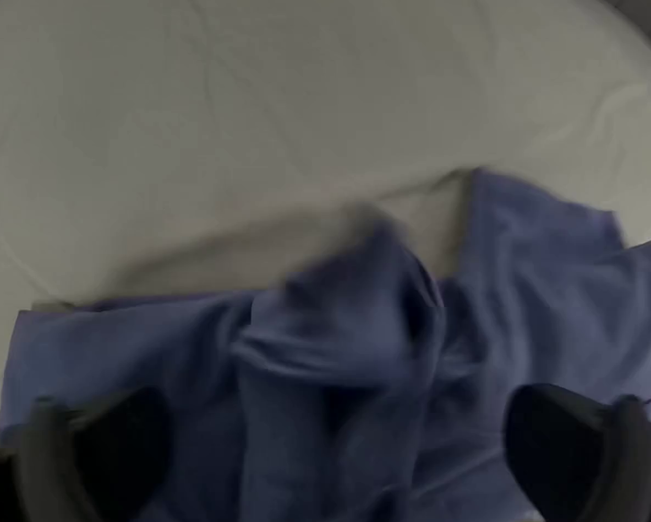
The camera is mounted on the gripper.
Give the depth of the spot at pixel column 487, row 264 relative to the camera. Give it in meters. Approximately 0.177 meters
Figure out whether the spot at pixel column 190, row 72 or the spot at pixel column 235, row 294 is nearer the camera. The spot at pixel column 235, row 294
Between the spot at pixel column 235, row 294 and the spot at pixel column 152, row 95, how far is it (meters)? Approximately 0.169 meters
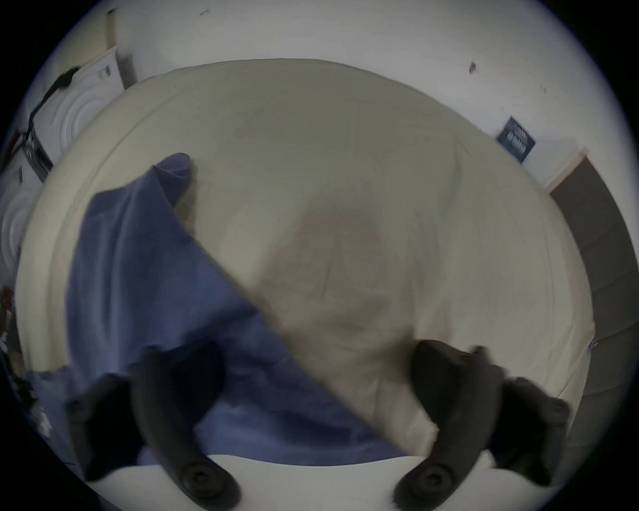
Give the depth of the spot at pixel column 390, row 179 relative to the camera. Give it in meters. Approximately 0.145 meters
Figure out whether the spot at pixel column 276, row 346 or the spot at pixel column 203, row 113 is nearer the camera. The spot at pixel column 276, row 346
Between the spot at pixel column 339, row 237 and the spot at pixel column 390, row 179, how far is it (meters)? Approximately 0.077 meters
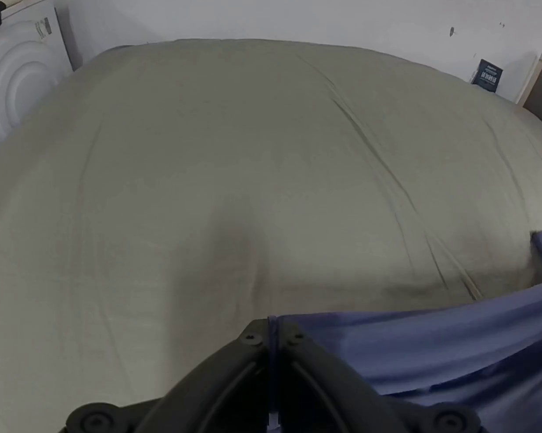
Give the depth of the spot at pixel column 155, row 12 relative to the camera. Give it in meters. Approximately 0.680 meters
Figure out whether the spot at pixel column 86, row 108 or the spot at pixel column 125, row 46 is nearer the camera. The spot at pixel column 86, row 108
Between the spot at pixel column 155, row 12 and the spot at pixel column 125, row 46, how far is it (meters)? Approximately 0.176 meters
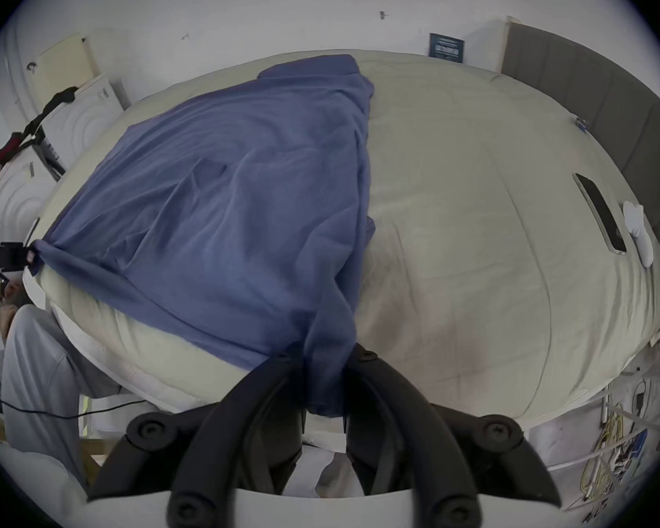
Give the depth of the spot at pixel column 449, row 378 relative to the camera. Give it in meters. Approximately 0.103 meters
Figure out whether the spot at pixel column 384, row 336 or the spot at pixel column 312, row 370 is nearer the camera. The spot at pixel column 312, row 370
Between the spot at pixel column 479, row 290 and the spot at pixel column 384, row 336, how far is it (meters)? Approximately 0.072 meters
